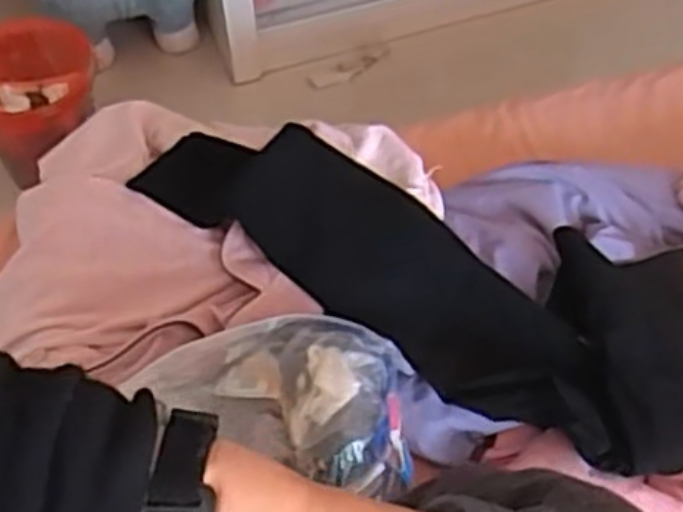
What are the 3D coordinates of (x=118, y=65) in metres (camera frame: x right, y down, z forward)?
(-0.498, -0.426, 2.091)

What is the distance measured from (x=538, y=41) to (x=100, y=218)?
156.0cm

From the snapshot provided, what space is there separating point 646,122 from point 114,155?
27.39 inches

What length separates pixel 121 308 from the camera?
0.969m

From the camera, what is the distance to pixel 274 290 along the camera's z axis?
3.019 ft

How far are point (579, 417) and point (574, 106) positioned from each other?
0.572 metres

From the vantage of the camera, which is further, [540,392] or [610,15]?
[610,15]

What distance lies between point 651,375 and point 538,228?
23.0 cm

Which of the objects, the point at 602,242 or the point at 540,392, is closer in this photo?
the point at 540,392

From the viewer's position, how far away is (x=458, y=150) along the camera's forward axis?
123.7 centimetres

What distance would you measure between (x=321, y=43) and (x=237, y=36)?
0.189 m

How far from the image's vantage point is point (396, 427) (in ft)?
2.785

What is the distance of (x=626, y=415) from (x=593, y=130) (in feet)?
1.715

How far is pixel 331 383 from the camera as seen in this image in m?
0.808

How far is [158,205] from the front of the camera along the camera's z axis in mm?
981

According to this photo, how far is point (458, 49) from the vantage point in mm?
2250

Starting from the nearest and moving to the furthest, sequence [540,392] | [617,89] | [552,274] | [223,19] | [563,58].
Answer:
[540,392] < [552,274] < [617,89] < [223,19] < [563,58]

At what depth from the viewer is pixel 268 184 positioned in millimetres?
941

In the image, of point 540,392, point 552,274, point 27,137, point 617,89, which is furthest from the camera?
point 27,137

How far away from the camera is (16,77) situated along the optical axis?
5.851 feet

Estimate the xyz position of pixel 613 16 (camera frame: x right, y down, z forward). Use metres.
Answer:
(0.668, -0.589, 2.289)

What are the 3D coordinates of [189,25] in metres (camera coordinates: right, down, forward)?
(-0.338, -0.511, 2.074)

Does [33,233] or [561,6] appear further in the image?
[561,6]
